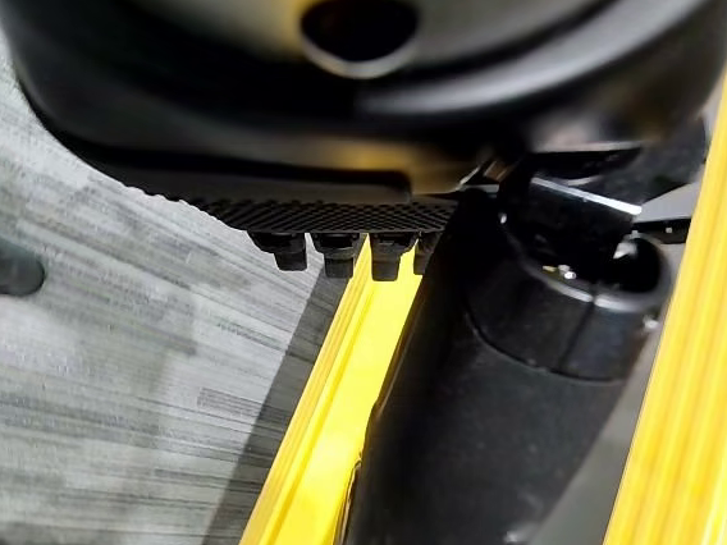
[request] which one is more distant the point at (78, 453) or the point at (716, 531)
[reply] the point at (78, 453)
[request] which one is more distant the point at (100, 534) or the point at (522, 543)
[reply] the point at (100, 534)
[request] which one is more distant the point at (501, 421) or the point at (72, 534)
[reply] the point at (72, 534)
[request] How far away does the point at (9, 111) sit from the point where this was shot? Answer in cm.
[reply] ~48.3 centimeters
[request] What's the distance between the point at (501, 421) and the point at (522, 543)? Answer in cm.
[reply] ~3.3 centimeters
